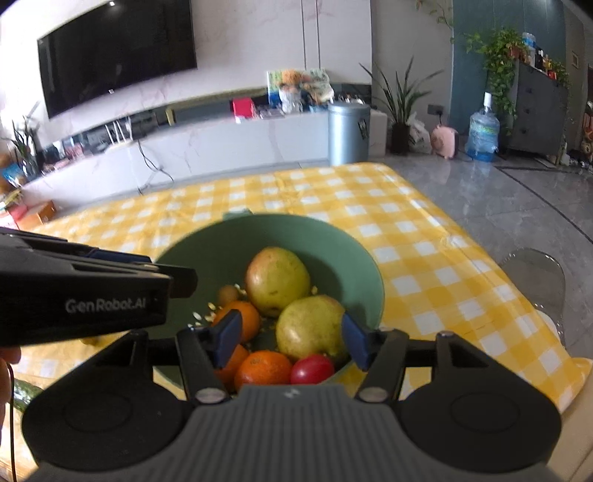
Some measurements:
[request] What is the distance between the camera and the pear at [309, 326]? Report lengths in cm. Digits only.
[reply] 19.8
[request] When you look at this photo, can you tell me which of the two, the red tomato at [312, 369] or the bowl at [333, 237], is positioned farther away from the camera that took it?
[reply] bowl
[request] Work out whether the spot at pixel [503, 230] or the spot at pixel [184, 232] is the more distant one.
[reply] spot at pixel [503, 230]
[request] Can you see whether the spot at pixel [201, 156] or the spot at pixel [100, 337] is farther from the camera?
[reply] spot at pixel [201, 156]
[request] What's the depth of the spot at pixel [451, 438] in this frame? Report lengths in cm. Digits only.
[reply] 3.8
